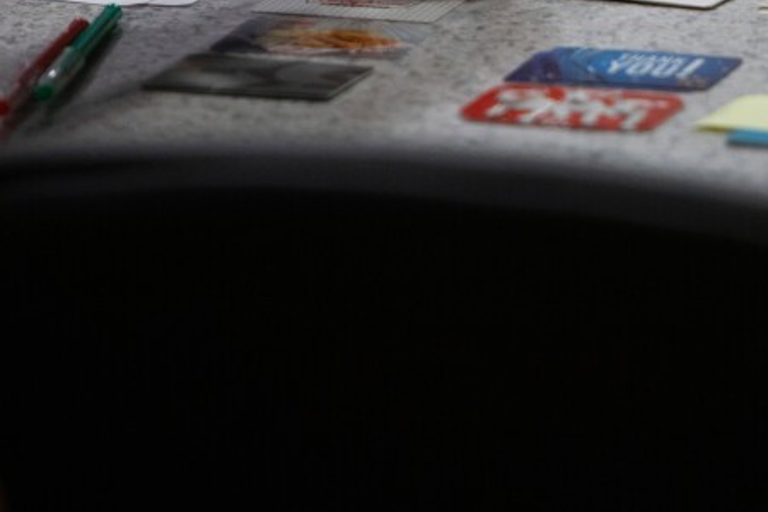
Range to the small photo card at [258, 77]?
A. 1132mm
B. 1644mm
A
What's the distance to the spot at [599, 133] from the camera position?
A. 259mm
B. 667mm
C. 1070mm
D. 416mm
C
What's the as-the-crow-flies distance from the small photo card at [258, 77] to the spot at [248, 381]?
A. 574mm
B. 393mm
B
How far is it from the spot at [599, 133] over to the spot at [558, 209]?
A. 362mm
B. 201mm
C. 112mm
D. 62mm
A
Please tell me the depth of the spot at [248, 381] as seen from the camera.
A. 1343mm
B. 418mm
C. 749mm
C
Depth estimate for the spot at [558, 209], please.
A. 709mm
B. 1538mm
A
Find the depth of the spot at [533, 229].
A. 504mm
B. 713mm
B
